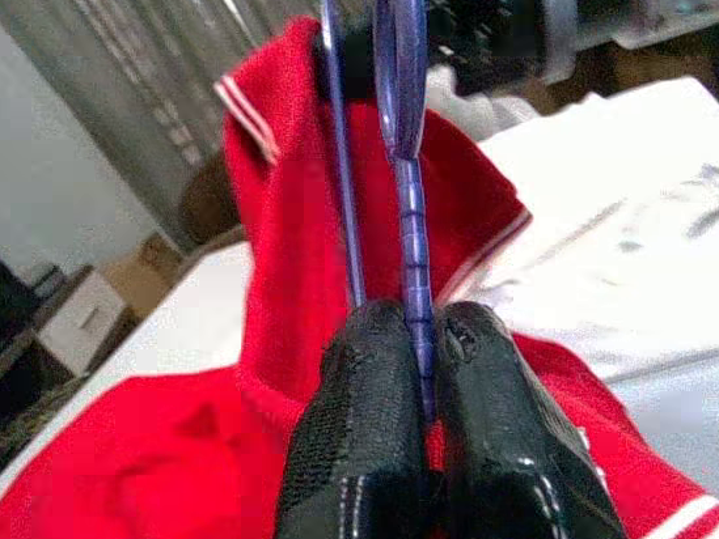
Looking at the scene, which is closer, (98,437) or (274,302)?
(274,302)

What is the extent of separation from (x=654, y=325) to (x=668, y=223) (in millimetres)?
99

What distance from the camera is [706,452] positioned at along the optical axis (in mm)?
217

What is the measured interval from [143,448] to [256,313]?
305 millimetres

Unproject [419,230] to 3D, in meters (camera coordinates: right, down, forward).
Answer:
(0.011, -0.007, 0.099)

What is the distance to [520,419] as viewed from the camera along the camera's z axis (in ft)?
0.20

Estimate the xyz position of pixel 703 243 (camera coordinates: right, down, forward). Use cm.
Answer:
(19.6, -1.5, 29.7)

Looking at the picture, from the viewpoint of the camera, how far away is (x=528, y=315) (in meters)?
0.30

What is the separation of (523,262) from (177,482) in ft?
0.93

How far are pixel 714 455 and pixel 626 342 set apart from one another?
0.220 ft

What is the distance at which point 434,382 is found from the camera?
78mm

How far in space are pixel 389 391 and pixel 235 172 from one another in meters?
0.18

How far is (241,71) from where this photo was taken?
0.22 metres

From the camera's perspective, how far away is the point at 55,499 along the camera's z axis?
42.9cm

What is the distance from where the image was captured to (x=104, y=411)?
50.3 centimetres

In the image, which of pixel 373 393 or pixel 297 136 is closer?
pixel 373 393

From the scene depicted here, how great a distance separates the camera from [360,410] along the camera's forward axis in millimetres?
62

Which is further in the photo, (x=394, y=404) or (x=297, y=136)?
(x=297, y=136)

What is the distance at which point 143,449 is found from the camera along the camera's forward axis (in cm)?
40.6

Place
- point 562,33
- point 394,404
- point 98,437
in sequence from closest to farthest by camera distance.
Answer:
point 394,404
point 562,33
point 98,437

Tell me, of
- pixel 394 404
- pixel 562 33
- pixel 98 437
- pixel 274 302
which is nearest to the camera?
pixel 394 404

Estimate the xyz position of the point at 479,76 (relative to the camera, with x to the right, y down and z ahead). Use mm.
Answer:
(52, -84, 232)
